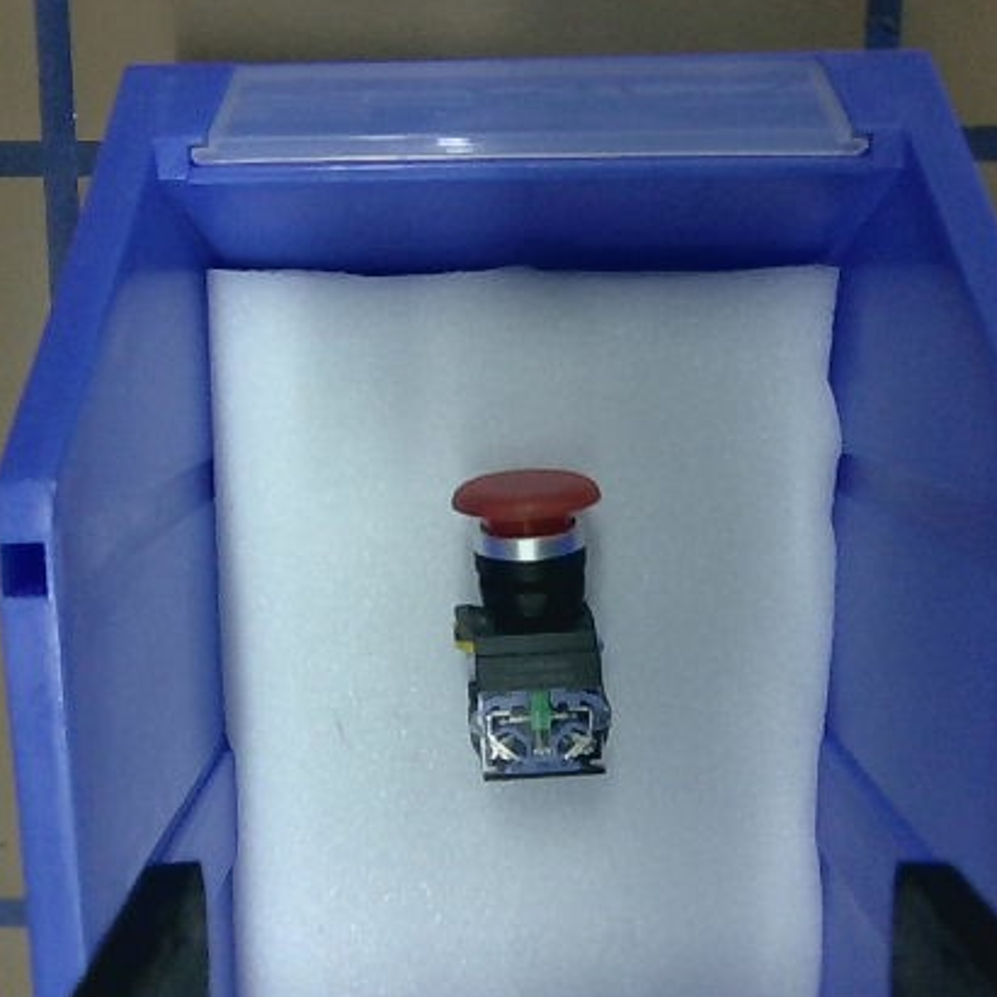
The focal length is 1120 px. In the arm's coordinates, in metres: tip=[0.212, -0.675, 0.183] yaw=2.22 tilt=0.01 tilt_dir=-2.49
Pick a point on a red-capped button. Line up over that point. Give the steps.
Red-capped button: at (522, 503)
Where the gripper would land: (524, 653)
Gap right in the picture ≈ 0.000 m
Gap up in the picture ≈ 0.039 m
Picture right, in the arm's axes = (cos(yaw), sin(yaw)) = (cos(2.22), sin(2.22)) = (-0.605, 0.797)
Picture up, in the arm's axes = (-sin(yaw), cos(yaw)) = (-0.797, -0.605)
Move = gap right × picture right + gap up × picture up = 0.000 × (-0.605, 0.797) + 0.039 × (-0.797, -0.605) = (-0.031, -0.024) m
Target = tip + move = (0.212, -0.675) + (-0.031, -0.024) = (0.181, -0.699) m
Length of the move = √((-0.031)² + (-0.024)²) = 0.039 m
Lined up to begin with (within 0.02 m)? 0.039 ≥ 0.02, so no
